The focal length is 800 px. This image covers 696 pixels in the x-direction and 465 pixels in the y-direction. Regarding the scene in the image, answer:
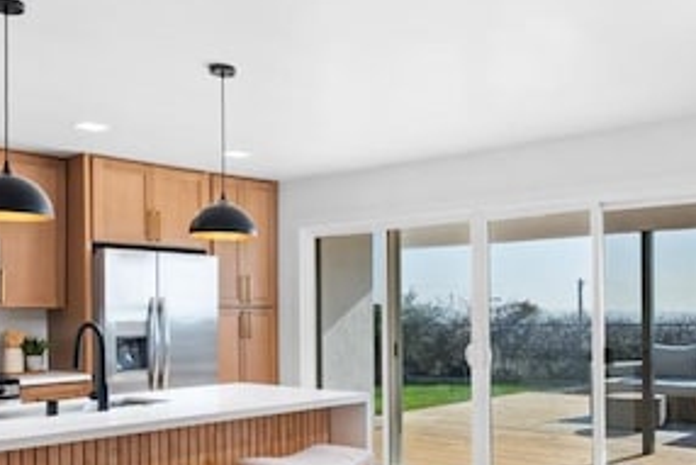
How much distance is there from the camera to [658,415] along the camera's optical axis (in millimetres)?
4500

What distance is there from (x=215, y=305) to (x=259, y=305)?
1.72 ft

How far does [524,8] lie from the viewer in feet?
9.61

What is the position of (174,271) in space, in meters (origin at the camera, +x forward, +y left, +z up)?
(5.88, 1.19, -0.29)

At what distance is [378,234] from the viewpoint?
5991 mm

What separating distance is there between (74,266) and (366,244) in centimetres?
201

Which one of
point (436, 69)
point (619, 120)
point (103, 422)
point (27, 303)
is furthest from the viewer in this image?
point (27, 303)

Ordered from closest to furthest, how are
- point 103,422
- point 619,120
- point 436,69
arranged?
point 103,422 → point 436,69 → point 619,120

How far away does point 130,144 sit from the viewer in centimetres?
543

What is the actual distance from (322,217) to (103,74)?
269 centimetres

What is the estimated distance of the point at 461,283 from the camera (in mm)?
5482

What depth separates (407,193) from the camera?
19.0 feet

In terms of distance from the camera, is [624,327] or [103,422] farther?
[624,327]

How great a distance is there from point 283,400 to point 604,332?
83.8 inches

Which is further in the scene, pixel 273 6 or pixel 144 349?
pixel 144 349

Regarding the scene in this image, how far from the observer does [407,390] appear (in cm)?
578

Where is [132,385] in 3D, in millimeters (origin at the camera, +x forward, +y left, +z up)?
(5582, 1413, -1042)

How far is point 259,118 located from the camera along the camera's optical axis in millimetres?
4674

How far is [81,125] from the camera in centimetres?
494

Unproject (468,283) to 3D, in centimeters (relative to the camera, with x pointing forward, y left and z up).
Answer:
(542, -83, -35)

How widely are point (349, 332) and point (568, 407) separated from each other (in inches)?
78.1

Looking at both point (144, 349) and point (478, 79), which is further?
point (144, 349)

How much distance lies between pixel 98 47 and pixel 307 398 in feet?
5.59
